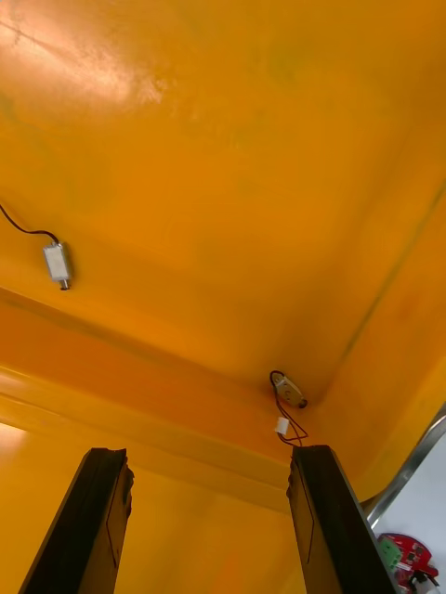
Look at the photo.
- Any idea how far the yellow bin @ (224, 139) is from pixel (374, 148)? (in inches) No need to be exact. Number only.
= 4
- Find out if pixel (413, 486) is farther than 9 in from the camera
True or false?
= true
- Looking at this photo, what's the depth of pixel (17, 215)? (in inches) No need to be exact. Number only.
= 8
- i need the depth for the yellow bin @ (224, 139)
(in inches) No need to be exact. Number only.
= 8
- camera to pixel (252, 422) distance pls
(in inches) No need to be exact. Number only.
= 8
- Guess how far pixel (140, 458) is from the lens. (in inches) No need to be exact. Number only.
= 7
- Find the depth of pixel (30, 143). (in inches) No need to be exact. Number only.
= 8
